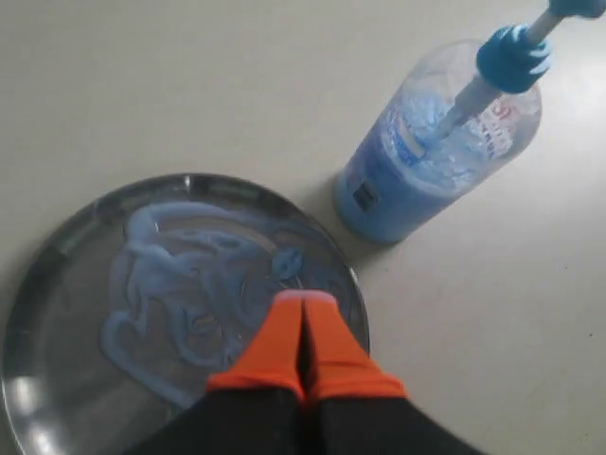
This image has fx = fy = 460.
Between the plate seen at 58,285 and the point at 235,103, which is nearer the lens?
plate seen at 58,285

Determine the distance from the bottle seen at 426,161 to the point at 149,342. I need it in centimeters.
23.3

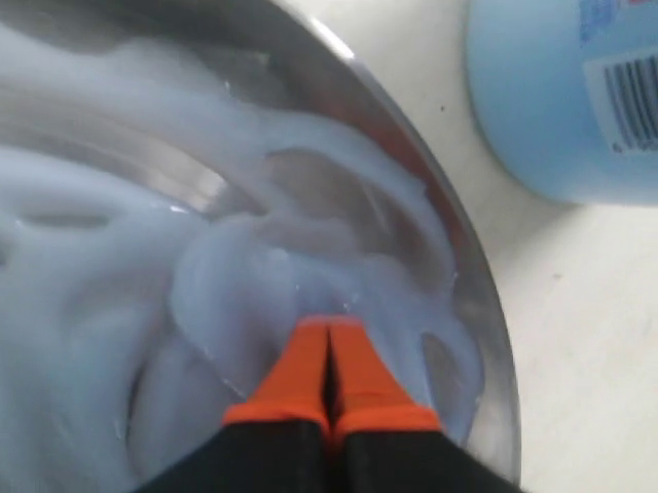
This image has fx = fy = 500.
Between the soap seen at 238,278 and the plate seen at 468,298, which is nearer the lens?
soap

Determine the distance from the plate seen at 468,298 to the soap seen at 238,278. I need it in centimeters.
6.5

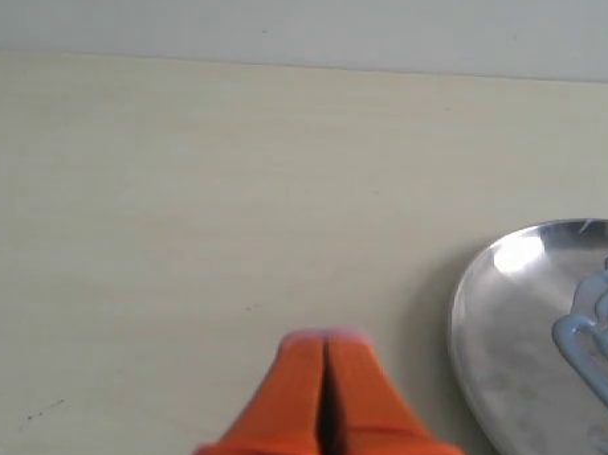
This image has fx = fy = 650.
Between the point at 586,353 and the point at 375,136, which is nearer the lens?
point at 586,353

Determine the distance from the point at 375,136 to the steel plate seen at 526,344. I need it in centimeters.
23.9

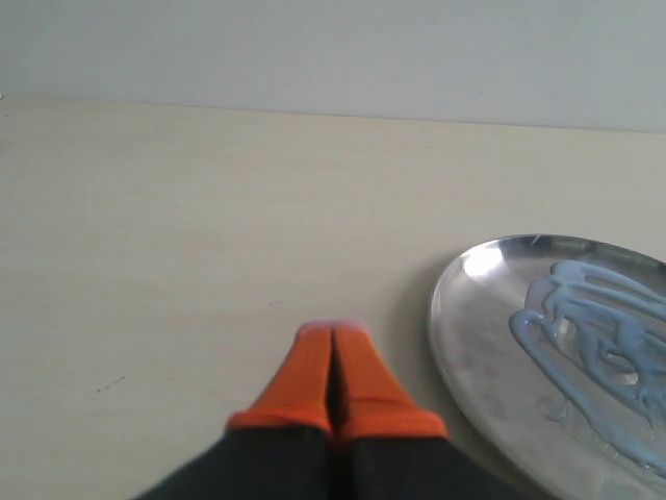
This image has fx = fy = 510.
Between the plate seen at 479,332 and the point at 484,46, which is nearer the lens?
plate seen at 479,332

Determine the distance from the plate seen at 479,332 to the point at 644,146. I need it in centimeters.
43.9

